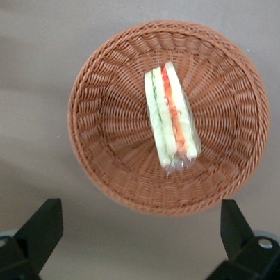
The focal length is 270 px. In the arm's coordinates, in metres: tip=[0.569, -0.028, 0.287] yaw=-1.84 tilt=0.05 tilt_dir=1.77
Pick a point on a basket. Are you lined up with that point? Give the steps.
Basket: at (106, 120)
Going straight down, the gripper lands at: (159, 131)
Gap right in the picture ≈ -0.093 m
Gap up in the picture ≈ -0.006 m (measured parallel to the ground, though from here the point appears above the landing spot)
Picture right, in the arm's axes = (cos(yaw), sin(yaw)) = (cos(-1.84), sin(-1.84)) = (-0.266, -0.964)
Picture up, in the arm's axes = (-sin(yaw), cos(yaw)) = (0.964, -0.266)
Move = gap right · picture right + gap up · picture up = -0.093 · (-0.266, -0.964) + (-0.006) · (0.964, -0.266) = (0.019, 0.091) m
Goal = tip + move = (0.569, -0.028) + (0.019, 0.091) = (0.588, 0.063) m
Length of the move = √(0.019² + 0.091²) = 0.093 m
Lined up (within 0.02 m)? 0.093 ≥ 0.02, so no
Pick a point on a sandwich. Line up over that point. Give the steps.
Sandwich: at (173, 120)
Going straight down, the gripper lands at: (159, 131)
Gap right in the picture ≈ 0.016 m
Gap up in the picture ≈ 0.013 m
Picture right, in the arm's axes = (cos(yaw), sin(yaw)) = (cos(-1.84), sin(-1.84)) = (-0.266, -0.964)
Picture up, in the arm's axes = (-sin(yaw), cos(yaw)) = (0.964, -0.266)
Move = gap right · picture right + gap up · picture up = 0.016 · (-0.266, -0.964) + 0.013 · (0.964, -0.266) = (0.008, -0.019) m
Goal = tip + move = (0.569, -0.028) + (0.008, -0.019) = (0.577, -0.047) m
Length of the move = √(0.008² + (-0.019)²) = 0.021 m
Lined up to begin with (within 0.02 m)? 0.021 ≥ 0.02, so no
